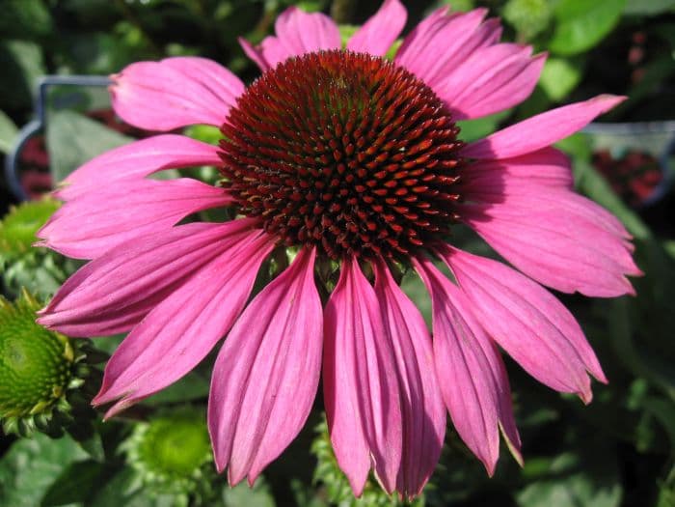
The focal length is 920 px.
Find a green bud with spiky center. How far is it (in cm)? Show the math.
Location: (174, 456)
Opposite edges: (149, 420), (207, 503)
Span in pixels = sqrt((207 - 149)^2 + (503 - 420)^2) = 101 px
Actual span ≈ 2.0 cm
Distance = focal length * actual span / span in pixels = 920 * 2.0 / 101 = 18.2 cm
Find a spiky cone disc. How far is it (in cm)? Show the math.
Location: (344, 156)
Opposite edges: (225, 124), (458, 195)
Span in pixels = sqrt((458 - 225)^2 + (195 - 124)^2) = 244 px
Actual span ≈ 4.2 cm
Distance = focal length * actual span / span in pixels = 920 * 4.2 / 244 = 15.8 cm
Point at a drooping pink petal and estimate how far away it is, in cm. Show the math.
Location: (268, 374)
Opposite edges: (231, 482), (307, 248)
Span in pixels = sqrt((307 - 231)^2 + (482 - 248)^2) = 246 px
Actual span ≈ 3.7 cm
Distance = focal length * actual span / span in pixels = 920 * 3.7 / 246 = 13.8 cm
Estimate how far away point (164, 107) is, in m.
0.174
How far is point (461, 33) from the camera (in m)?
0.181
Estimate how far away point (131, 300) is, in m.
0.142
